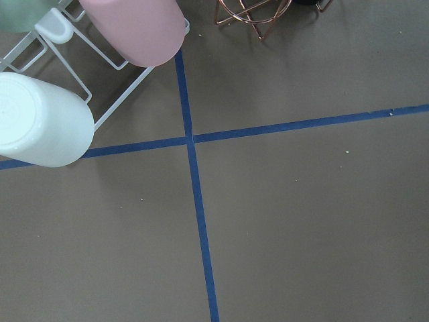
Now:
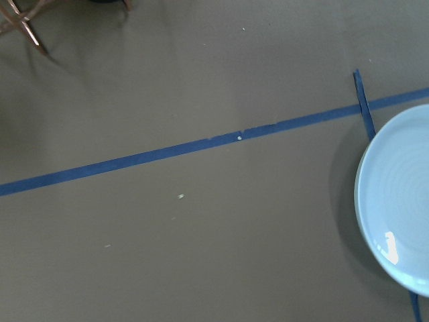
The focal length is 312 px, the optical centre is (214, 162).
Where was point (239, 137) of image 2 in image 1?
[391, 113]
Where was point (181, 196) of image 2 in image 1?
[347, 151]
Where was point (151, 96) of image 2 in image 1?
[331, 77]
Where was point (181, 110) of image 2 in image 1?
[351, 89]
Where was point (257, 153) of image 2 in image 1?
[402, 127]
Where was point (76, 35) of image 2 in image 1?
[282, 27]
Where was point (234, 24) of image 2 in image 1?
[393, 27]
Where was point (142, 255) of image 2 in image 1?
[317, 191]
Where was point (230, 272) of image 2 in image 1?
[377, 211]
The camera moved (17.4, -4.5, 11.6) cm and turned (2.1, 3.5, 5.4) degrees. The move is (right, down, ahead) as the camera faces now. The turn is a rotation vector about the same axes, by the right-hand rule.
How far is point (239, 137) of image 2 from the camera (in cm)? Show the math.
Match in image 1: (391, 113)
Lens distortion: small
With the camera's turn undone = (391, 113) rotated by (-2.1, -3.5, -5.4) degrees = (361, 111)
Disparity in x = 361 − 239 = 122 px
Pixels from centre = 361 − 214 = 147 px
Depth = (focal length × move right − pixels from centre × move ahead) / disparity = (312 × 17.4 − 147 × 11.6) / 122 = (5428.8 − 1705.2) / 122 = 3723.6 / 122 = 30.5 cm
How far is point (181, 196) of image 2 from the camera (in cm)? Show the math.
Match in image 1: (347, 151)
Lens distortion: small
With the camera's turn undone = (347, 151) rotated by (-2.1, -3.5, -5.4) degrees = (324, 151)
Disparity in x = 324 − 181 = 143 px
Pixels from centre = 324 − 214 = 110 px
Depth = (focal length × move right − pixels from centre × move ahead) / disparity = (312 × 17.4 − 110 × 11.6) / 143 = (5428.8 − 1276) / 143 = 4152.8 / 143 = 29.0 cm
